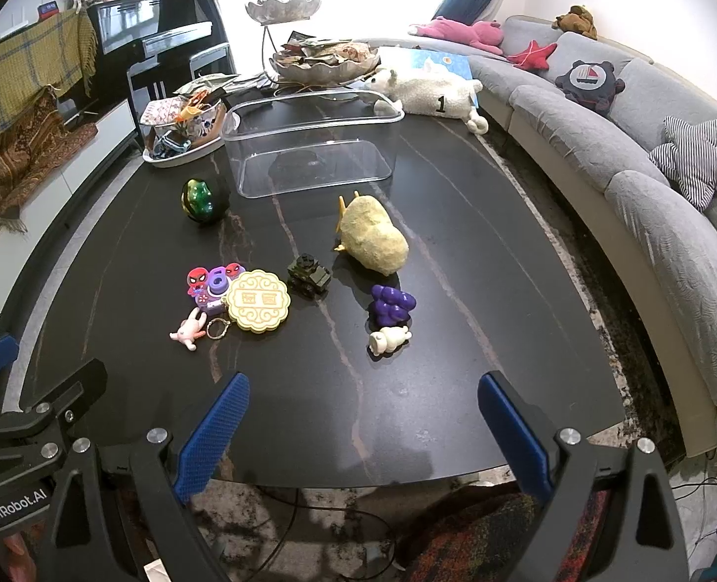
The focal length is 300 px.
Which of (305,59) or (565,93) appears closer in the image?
(305,59)

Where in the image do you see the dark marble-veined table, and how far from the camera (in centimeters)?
(471, 358), 24.5 centimeters

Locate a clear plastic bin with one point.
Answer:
(313, 151)

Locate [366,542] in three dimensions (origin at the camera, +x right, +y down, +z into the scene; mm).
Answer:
(14, 480, 432)

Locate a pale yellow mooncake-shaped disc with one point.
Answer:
(259, 301)

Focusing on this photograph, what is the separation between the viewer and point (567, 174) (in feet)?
2.708

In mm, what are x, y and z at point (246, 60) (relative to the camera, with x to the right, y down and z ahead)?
(-1015, -2050, 1994)

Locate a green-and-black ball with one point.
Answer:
(202, 201)

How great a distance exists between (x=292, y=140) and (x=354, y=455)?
0.328 m

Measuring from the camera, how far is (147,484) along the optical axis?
1.84 inches

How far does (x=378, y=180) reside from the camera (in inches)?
15.82

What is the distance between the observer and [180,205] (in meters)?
0.373

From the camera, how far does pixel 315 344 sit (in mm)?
252

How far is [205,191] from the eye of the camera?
30.3 cm

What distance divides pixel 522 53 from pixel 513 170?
1.146 meters

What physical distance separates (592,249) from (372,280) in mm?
1097

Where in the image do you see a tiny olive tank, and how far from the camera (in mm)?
(310, 275), 267 mm

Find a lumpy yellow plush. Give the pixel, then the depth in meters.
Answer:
[374, 240], 0.260 meters

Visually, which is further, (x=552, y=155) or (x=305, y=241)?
(x=552, y=155)

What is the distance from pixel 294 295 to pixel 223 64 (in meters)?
2.818

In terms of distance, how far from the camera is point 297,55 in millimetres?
585

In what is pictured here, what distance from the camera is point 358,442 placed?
0.666ft
